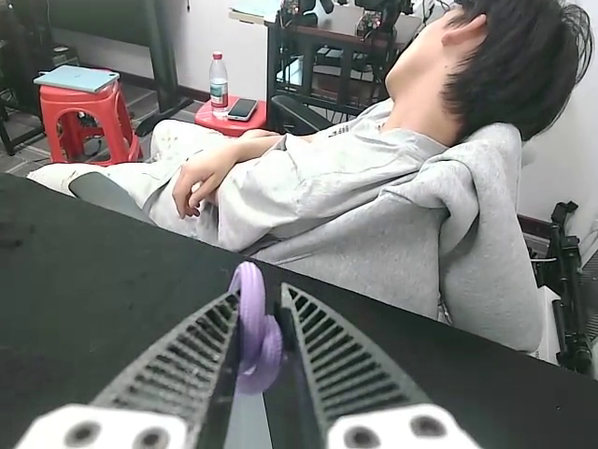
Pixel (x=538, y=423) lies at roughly 40.1cm from the camera.
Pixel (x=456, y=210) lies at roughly 47.3cm from the camera.
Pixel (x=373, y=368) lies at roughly 9.4cm from the camera.
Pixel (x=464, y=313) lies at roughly 56.1cm from the camera.
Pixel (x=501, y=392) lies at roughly 42.4cm from the camera.
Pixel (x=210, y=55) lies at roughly 237.1cm from the camera.
